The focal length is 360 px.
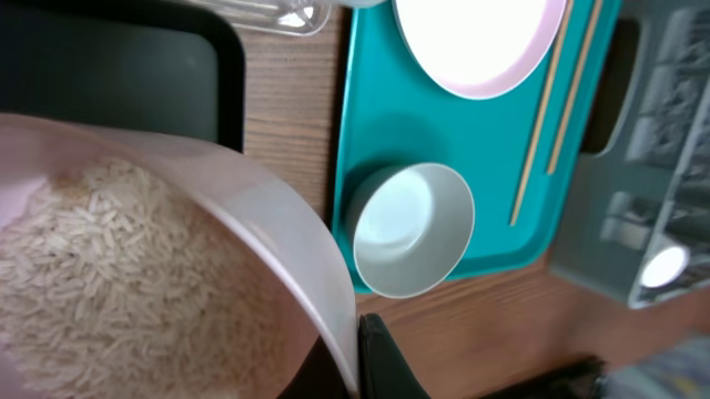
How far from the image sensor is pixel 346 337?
0.241 ft

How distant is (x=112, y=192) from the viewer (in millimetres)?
111

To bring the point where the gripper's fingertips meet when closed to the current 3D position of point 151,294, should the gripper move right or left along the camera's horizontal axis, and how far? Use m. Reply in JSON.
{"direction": "left", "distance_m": 0.068}

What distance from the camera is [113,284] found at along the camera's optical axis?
0.119 meters

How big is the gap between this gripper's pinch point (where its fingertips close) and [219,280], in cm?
5.4

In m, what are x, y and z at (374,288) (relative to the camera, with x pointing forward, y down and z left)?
(0.301, 0.073, -0.016)

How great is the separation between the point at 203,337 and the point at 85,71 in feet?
0.595

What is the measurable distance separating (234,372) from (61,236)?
0.236ft

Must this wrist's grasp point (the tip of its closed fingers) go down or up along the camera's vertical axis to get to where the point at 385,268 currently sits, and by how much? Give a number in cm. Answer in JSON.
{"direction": "down", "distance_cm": 3.0}

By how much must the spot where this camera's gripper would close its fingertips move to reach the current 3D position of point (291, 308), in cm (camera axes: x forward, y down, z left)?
(2.3, 0.2, 2.0)

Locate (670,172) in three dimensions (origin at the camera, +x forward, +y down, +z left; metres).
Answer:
(0.368, -0.029, -0.325)

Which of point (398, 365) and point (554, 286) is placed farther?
point (554, 286)

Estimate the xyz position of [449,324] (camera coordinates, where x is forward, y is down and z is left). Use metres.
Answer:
(0.434, 0.149, -0.114)

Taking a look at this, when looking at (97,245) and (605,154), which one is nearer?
(97,245)

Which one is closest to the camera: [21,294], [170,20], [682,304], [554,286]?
[21,294]

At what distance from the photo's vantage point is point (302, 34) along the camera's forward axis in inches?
9.92

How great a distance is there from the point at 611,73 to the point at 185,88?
457mm

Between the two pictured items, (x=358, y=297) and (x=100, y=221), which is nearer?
(x=100, y=221)

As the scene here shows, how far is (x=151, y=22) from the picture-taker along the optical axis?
0.702ft

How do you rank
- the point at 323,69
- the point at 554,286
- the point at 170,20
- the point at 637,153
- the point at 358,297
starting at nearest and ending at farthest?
the point at 170,20, the point at 323,69, the point at 358,297, the point at 637,153, the point at 554,286

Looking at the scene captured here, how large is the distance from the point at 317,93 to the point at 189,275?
0.191m

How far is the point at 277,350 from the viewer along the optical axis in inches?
4.77

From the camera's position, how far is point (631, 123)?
0.394m

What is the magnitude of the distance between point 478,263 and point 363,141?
0.206m

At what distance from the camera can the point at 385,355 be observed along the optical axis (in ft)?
0.224

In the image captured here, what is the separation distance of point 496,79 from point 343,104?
15.8cm

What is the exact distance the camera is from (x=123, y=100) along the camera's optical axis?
0.221 meters
